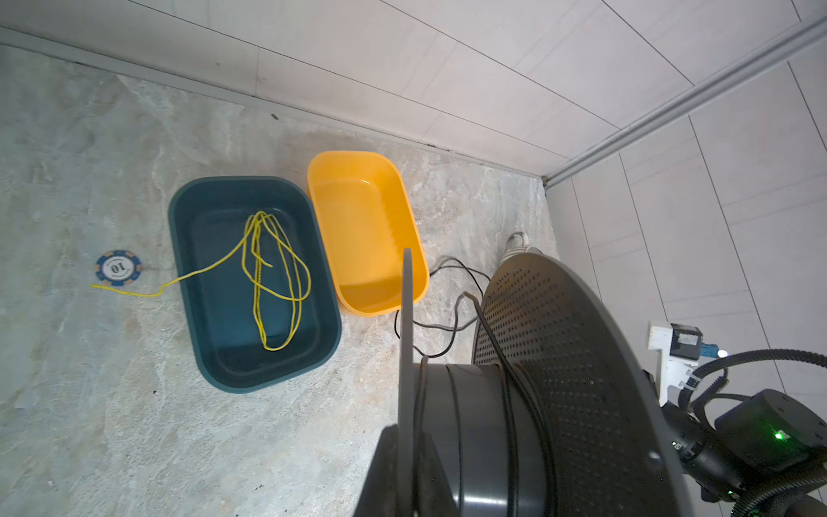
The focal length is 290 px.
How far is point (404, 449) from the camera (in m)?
0.076
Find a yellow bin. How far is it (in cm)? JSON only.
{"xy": [354, 182], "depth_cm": 51.7}
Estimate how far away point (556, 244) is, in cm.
86.7
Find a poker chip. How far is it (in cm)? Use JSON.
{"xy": [119, 266], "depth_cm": 33.8}
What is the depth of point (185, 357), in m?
0.352
